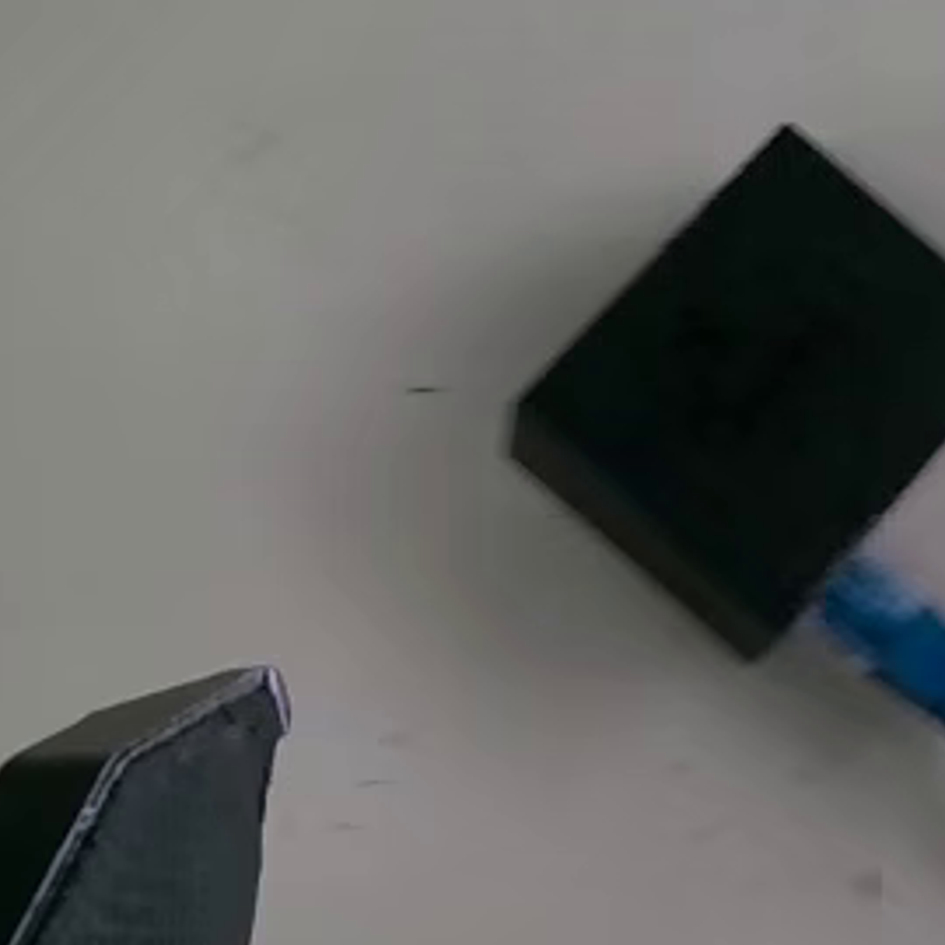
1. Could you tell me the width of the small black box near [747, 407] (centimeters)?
5.8 centimeters.
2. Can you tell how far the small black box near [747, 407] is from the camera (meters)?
0.177 meters.
